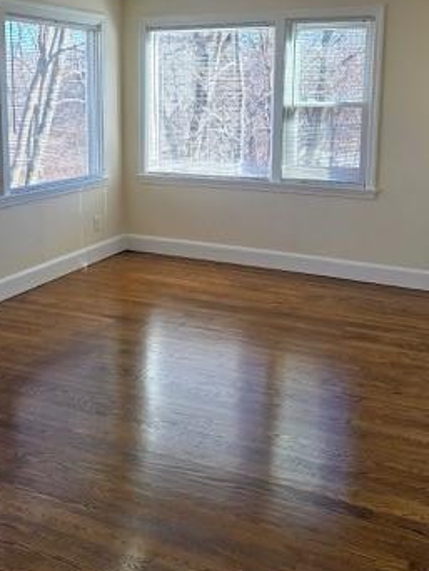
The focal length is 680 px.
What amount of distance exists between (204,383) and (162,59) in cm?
332

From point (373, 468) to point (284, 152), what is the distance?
3202 millimetres

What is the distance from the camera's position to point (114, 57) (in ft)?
19.1

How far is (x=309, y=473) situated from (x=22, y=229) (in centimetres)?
303

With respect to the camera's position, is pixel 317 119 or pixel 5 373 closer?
pixel 5 373

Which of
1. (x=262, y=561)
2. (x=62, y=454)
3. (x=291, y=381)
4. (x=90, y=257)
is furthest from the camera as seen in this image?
(x=90, y=257)

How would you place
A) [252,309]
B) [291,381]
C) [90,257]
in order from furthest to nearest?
[90,257] > [252,309] > [291,381]

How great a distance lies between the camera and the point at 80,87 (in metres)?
5.53

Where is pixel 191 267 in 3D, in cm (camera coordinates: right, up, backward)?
(-20, 16, -593)

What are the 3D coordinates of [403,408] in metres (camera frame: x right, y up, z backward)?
(0.92, -0.59, -3.51)

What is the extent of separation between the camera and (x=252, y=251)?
5.94 m

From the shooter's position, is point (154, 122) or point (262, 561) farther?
point (154, 122)

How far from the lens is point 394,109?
5.11 metres

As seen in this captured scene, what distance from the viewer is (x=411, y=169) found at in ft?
17.0

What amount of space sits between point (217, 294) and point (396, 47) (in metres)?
2.29

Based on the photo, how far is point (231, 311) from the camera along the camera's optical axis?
4860 millimetres

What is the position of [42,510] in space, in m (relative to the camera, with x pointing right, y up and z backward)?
(-0.64, -0.82, -2.63)

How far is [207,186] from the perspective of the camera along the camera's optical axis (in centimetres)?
595

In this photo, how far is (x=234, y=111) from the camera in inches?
224

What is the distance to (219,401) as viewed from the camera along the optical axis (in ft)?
11.6

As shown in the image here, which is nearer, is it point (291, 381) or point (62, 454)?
point (62, 454)

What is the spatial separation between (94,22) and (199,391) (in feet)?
11.1

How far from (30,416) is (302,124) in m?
3.28
